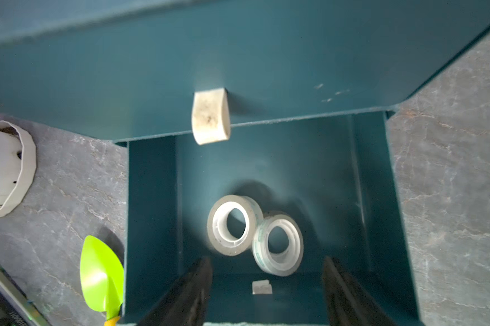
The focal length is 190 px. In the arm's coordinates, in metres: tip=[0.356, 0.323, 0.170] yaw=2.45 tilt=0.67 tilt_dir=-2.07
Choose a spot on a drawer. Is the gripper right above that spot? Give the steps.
Drawer: pixel (151, 203)
Going straight down, the gripper lands at: (283, 229)
Error right in the picture ≈ -0.105 m
Error up in the picture ≈ 0.030 m
Picture right, in the arm's axes = (cos(yaw), sin(yaw)) = (cos(2.45), sin(2.45)) = (-0.770, 0.638)
Picture up, in the arm's axes = (-sin(yaw), cos(yaw)) = (-0.638, -0.770)
Move = error right × picture right + error up × picture up = -0.105 × (-0.770, 0.638) + 0.030 × (-0.638, -0.770) = (0.062, -0.090) m
New position = tip + move = (0.356, 0.323) + (0.062, -0.090) = (0.418, 0.233) m
Distance to move = √(0.062² + (-0.090)²) = 0.109 m
Lined up (within 0.02 m)? 0.109 ≥ 0.02, so no
